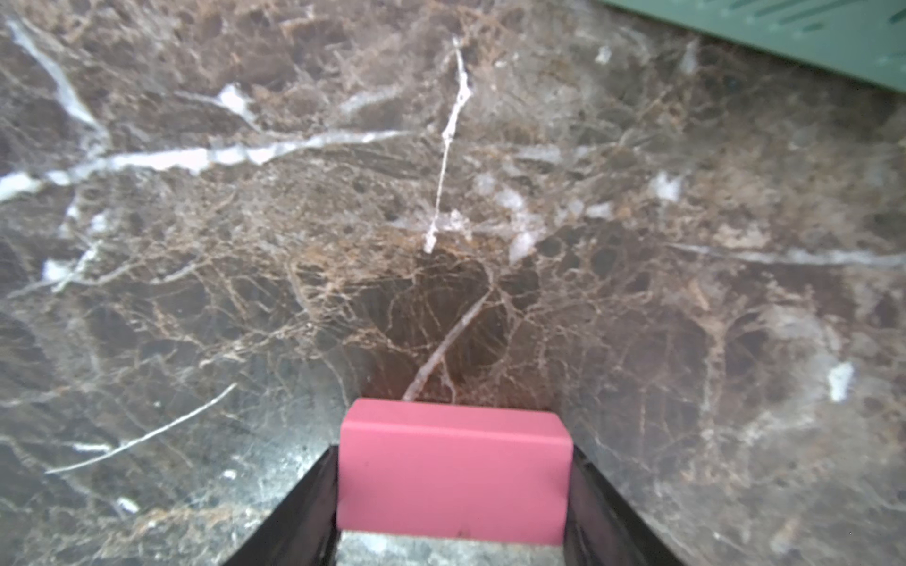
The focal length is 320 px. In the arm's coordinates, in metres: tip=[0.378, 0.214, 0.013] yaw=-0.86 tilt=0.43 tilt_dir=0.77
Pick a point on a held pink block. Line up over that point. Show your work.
Held pink block: at (453, 490)
Going straight down, the gripper lands at: (451, 464)
Offset right in the image ≈ 0.001 m
Offset up in the image ≈ 0.002 m
Image right, in the arm's axes = (cos(yaw), sin(yaw)) = (cos(-0.86), sin(-0.86)) = (0.652, -0.758)
Image up, in the arm's axes = (-sin(yaw), cos(yaw)) = (0.758, 0.652)
Move = offset right × image right + offset up × image up = 0.001 × (0.652, -0.758) + 0.002 × (0.758, 0.652) = (0.002, 0.001) m
Goal = tip + move = (0.378, 0.214) + (0.002, 0.001) = (0.380, 0.215) m
Distance to move = √(0.002² + 0.001²) = 0.002 m
Lined up before the move (within 0.02 m)? 0.002 < 0.02, so yes
